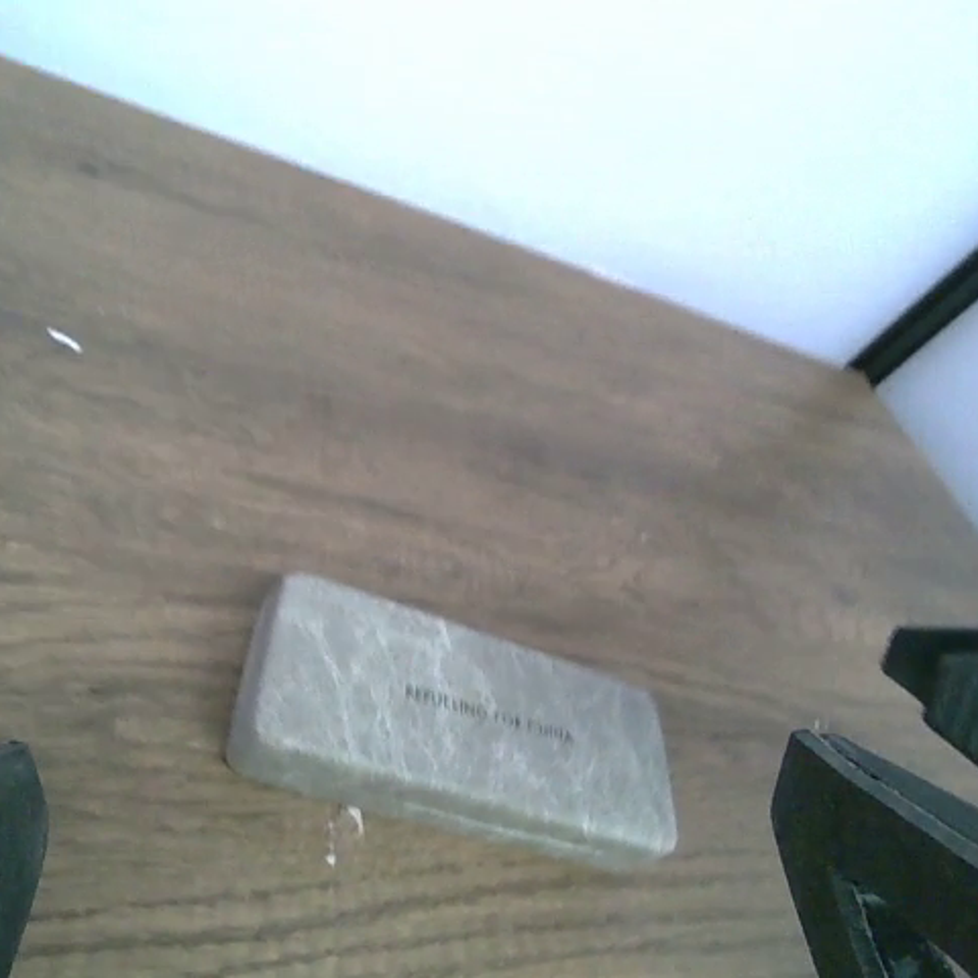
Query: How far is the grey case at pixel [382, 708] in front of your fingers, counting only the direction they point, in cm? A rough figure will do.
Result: 14
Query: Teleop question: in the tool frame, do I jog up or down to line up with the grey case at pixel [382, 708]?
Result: down
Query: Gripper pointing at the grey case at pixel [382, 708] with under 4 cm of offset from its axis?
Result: No
